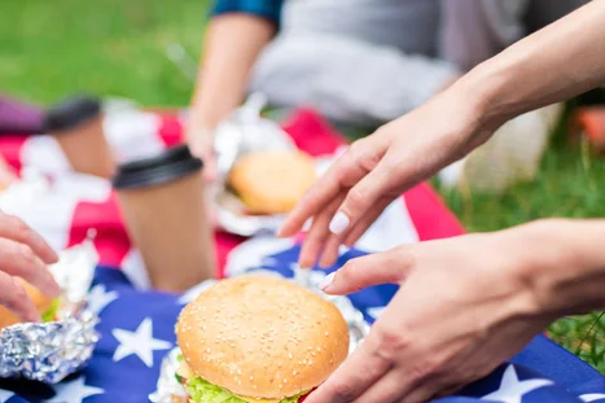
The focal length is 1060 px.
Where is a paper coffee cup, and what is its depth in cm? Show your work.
Pixel: (169, 218)
Endpoints: (153, 157), (185, 289)
Apparent size = sqrt((185 - 153)^2 + (289 - 157)^2) = 136 px
Actual size ≈ 12.5 cm
Distance from the camera = focal length * actual size / apparent size = 1060 * 12.5 / 136 = 97.4 cm
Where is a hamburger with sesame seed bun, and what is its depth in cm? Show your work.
Pixel: (257, 353)
Endpoints: (174, 397), (337, 310)
Apparent size = sqrt((337 - 174)^2 + (397 - 310)^2) = 185 px
Actual size ≈ 13.5 cm
Distance from the camera = focal length * actual size / apparent size = 1060 * 13.5 / 185 = 77.4 cm
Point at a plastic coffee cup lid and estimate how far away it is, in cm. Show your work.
Pixel: (158, 169)
Endpoints: (114, 180), (198, 158)
Apparent size = sqrt((198 - 114)^2 + (180 - 158)^2) = 87 px
Actual size ≈ 7.8 cm
Distance from the camera = focal length * actual size / apparent size = 1060 * 7.8 / 87 = 95.0 cm
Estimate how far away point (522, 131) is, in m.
1.24
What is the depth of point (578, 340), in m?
0.91
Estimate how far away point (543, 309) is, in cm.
64.6
